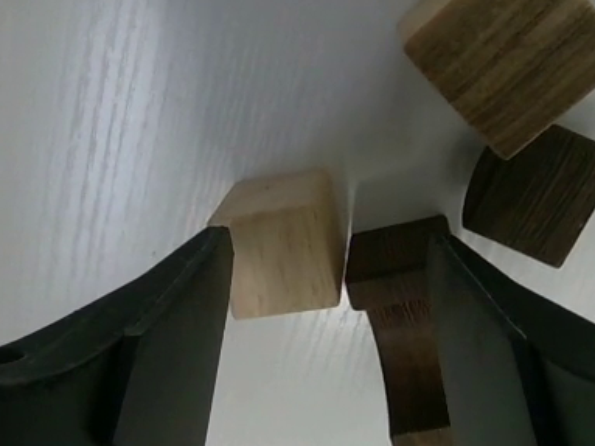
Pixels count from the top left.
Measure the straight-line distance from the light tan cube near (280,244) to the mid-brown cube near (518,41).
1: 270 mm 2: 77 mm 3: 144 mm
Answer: 2
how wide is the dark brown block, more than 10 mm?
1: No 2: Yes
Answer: 2
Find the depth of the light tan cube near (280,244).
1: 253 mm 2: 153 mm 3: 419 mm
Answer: 2
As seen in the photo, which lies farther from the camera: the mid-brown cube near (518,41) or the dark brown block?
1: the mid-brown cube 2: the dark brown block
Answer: 2
